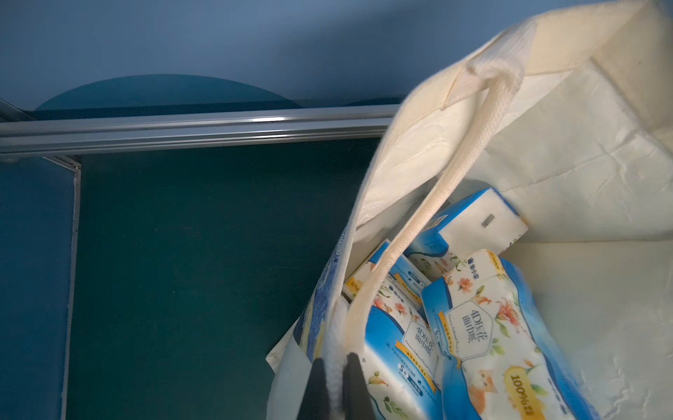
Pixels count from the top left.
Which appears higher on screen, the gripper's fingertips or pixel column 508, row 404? the gripper's fingertips
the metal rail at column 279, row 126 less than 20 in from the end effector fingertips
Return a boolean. true
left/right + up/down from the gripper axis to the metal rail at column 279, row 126 left by 3.1 in / up by 1.7 in
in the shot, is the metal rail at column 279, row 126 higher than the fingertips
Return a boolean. true
